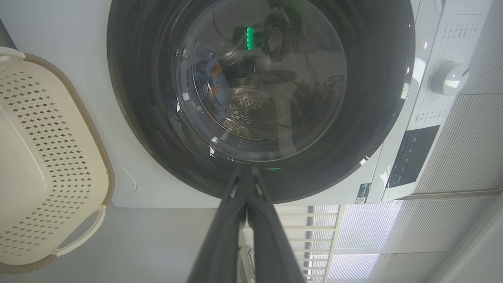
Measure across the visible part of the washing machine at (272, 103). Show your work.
Real size ~ 63.1 cm
Edges: (117, 103), (452, 103)
Apparent size = 452 - 117 = 335 px
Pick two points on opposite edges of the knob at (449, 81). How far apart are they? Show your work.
Real size ~ 5.6 cm
Edges: (446, 95), (454, 62)
Apparent size = sqrt((454 - 446)**2 + (95 - 62)**2) = 34 px
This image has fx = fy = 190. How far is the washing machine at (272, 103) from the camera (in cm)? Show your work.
Depth = focal length * real size / apparent size = 190 * 63.1 / 335 = 35.8 cm
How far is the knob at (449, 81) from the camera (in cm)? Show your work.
Depth = focal length * real size / apparent size = 190 * 5.6 / 34 = 31.3 cm
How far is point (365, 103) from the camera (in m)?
0.31
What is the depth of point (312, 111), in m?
0.37
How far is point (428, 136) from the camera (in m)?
0.40
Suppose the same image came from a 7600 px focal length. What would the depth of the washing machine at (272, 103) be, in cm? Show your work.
Depth = focal length * real size / apparent size = 7600 * 63.1 / 335 = 1431.5 cm
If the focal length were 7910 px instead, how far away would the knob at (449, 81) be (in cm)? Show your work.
Depth = focal length * real size / apparent size = 7910 * 5.6 / 34 = 1302.8 cm
